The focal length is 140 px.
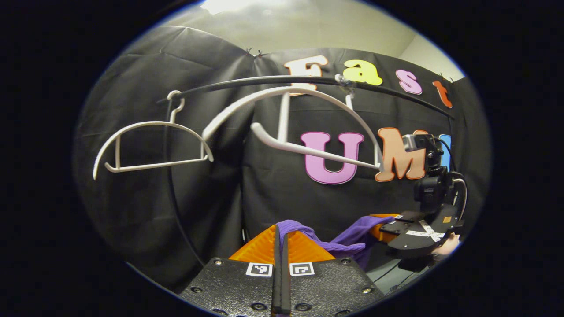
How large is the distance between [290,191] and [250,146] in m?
0.355

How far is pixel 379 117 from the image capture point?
0.510 m

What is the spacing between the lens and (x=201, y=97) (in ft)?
1.573

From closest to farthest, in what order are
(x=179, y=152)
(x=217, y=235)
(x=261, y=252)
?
(x=261, y=252) < (x=179, y=152) < (x=217, y=235)

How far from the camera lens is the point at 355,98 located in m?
0.556

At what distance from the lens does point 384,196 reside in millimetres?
534

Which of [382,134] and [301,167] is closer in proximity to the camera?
[382,134]

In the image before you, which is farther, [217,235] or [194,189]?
[217,235]

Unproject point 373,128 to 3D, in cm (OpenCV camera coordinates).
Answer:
(41.7, -16.6, 52.6)

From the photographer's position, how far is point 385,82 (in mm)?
475

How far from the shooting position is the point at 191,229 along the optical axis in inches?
17.47

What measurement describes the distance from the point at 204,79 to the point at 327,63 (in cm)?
66.6

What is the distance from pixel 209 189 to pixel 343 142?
65.5cm

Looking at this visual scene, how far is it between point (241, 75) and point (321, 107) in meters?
0.544

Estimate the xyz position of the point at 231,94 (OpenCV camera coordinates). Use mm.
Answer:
(-270, -399, 639)

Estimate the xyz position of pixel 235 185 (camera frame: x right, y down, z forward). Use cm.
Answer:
(-25.5, 15.4, 73.6)

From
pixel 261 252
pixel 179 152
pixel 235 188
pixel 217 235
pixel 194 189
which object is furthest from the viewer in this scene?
pixel 235 188

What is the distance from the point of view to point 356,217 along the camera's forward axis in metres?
0.585

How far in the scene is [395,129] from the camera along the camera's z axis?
473 millimetres

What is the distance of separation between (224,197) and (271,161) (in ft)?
1.063

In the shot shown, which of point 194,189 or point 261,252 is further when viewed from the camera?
point 194,189

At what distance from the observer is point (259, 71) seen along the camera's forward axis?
788 mm

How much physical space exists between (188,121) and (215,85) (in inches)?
13.21
